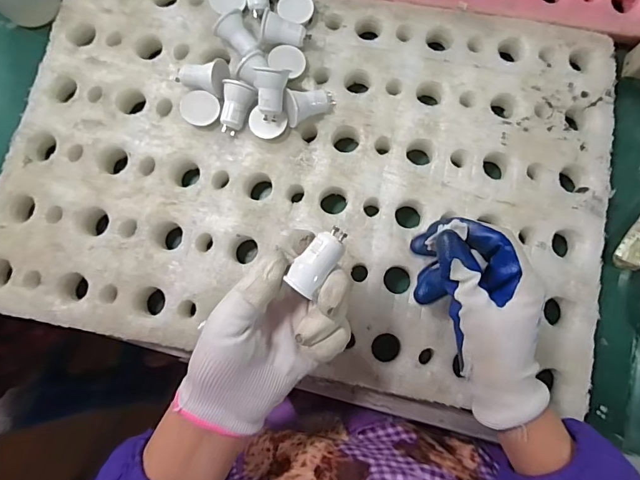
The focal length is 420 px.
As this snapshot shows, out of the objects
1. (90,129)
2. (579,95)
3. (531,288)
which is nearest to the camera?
(531,288)

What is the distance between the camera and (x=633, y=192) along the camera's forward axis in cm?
39.7

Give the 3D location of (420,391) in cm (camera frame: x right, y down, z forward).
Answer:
(8.6, 12.6, 36.0)

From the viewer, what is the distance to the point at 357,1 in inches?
16.21

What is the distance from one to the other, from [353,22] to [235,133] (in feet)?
0.533

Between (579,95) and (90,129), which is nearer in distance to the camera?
(579,95)

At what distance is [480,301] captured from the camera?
0.286 metres

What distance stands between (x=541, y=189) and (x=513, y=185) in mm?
26

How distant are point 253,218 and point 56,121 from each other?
0.713 feet

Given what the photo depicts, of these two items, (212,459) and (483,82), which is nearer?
(212,459)

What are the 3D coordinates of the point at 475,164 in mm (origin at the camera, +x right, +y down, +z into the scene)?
(145, -71, 379)

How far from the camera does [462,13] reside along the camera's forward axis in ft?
1.308

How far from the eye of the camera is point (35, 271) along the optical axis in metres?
0.401

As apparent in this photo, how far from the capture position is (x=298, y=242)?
286 millimetres

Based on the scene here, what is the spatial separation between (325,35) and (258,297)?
285mm

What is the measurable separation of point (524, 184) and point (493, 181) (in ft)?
0.094

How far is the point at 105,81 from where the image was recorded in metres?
0.424

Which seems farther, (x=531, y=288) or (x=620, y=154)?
(x=620, y=154)

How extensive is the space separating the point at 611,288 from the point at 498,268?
188mm

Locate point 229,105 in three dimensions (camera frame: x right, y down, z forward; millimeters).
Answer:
(-82, -127, 394)

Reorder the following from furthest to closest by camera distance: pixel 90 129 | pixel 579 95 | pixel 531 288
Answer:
pixel 90 129
pixel 579 95
pixel 531 288

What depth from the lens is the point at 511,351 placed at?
0.936 ft

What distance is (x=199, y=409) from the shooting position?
11.58 inches
